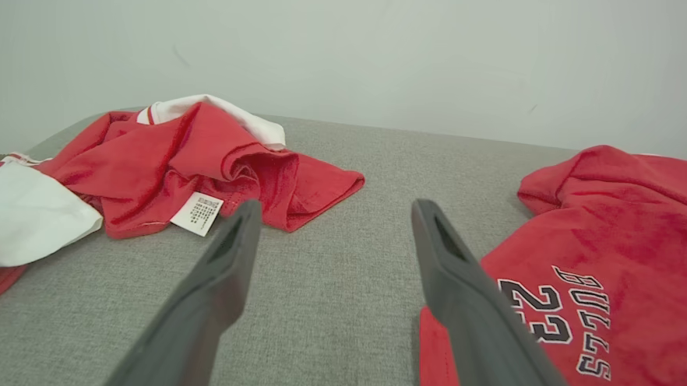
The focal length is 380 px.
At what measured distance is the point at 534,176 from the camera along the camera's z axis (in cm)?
29.2

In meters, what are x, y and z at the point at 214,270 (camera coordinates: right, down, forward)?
(-0.028, 0.016, 0.081)

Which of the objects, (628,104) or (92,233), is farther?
(628,104)

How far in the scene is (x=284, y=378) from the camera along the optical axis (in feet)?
0.57

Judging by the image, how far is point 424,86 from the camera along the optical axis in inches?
22.53

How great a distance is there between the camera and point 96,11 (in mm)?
515

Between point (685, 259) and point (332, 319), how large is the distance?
8.51 inches

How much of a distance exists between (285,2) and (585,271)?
1.569 ft

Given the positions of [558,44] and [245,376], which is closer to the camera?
[245,376]

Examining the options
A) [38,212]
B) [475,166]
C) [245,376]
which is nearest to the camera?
[245,376]

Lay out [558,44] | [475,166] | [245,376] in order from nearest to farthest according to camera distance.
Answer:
[245,376]
[475,166]
[558,44]

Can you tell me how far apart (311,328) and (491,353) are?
140 millimetres

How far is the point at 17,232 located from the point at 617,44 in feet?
2.31

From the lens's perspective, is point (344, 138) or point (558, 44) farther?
point (558, 44)

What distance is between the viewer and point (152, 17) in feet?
1.71

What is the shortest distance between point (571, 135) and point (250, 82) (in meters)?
0.51

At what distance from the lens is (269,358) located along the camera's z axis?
0.18m

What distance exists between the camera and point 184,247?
0.23m

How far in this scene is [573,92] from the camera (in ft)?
1.89

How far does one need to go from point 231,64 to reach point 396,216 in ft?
1.33

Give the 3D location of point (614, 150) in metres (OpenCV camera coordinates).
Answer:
(0.190, -0.030, 0.270)

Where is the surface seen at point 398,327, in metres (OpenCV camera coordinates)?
(0.028, 0.069, 0.200)

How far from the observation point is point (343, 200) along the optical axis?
28.1 centimetres
